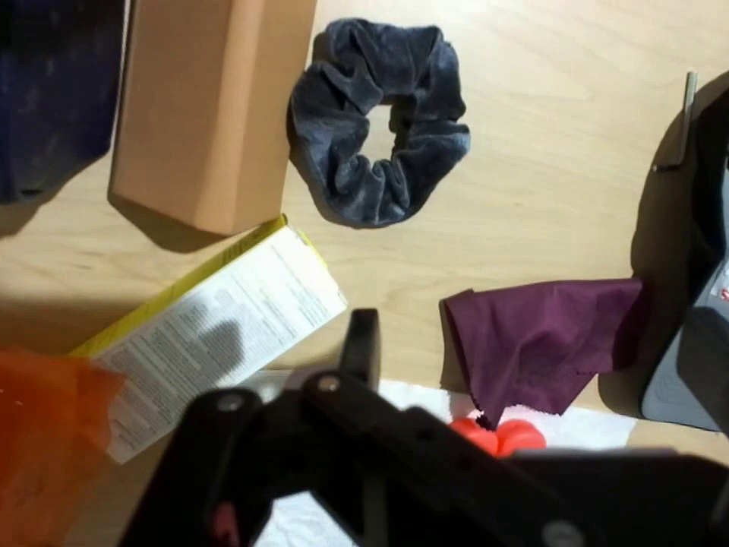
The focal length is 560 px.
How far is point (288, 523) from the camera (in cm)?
33.6
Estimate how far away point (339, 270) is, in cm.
30.4
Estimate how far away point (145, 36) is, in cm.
22.6
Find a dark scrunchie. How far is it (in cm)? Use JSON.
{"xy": [389, 61], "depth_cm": 25.9}
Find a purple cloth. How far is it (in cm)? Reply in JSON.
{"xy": [544, 335], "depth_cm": 32.4}
